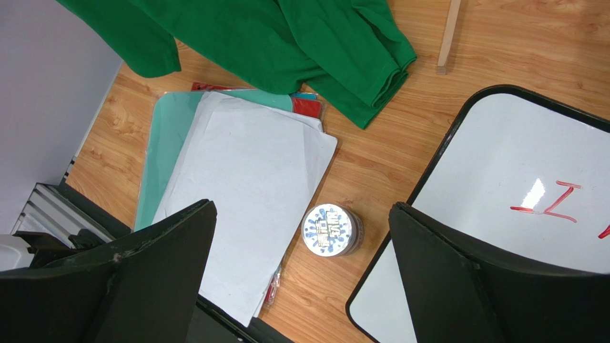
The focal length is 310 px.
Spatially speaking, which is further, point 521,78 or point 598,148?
point 521,78

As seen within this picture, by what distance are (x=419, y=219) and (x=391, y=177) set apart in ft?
1.042

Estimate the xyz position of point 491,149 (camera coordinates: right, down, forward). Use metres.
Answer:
(0.137, -0.015, 0.219)

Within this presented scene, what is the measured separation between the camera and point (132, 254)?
0.081m

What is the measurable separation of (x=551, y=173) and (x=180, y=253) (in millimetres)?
232

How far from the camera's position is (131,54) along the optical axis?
16.45 inches

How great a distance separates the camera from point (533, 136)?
0.202m

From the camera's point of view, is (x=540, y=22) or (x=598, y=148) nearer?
(x=598, y=148)

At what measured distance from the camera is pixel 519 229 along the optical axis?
0.741 feet

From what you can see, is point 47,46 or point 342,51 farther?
point 47,46

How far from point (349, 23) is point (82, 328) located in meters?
0.489

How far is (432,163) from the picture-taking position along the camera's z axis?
24.8 cm

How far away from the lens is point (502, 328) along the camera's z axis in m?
0.065

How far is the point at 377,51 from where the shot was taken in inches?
16.98

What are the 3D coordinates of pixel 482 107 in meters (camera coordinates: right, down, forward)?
(0.127, -0.044, 0.214)

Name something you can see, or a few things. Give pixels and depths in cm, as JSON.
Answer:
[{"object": "shirt", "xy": [286, 35], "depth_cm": 46.1}, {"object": "round tin", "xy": [330, 230], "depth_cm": 36.3}]

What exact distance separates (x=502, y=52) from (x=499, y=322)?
0.447 meters

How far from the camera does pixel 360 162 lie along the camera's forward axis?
0.440m
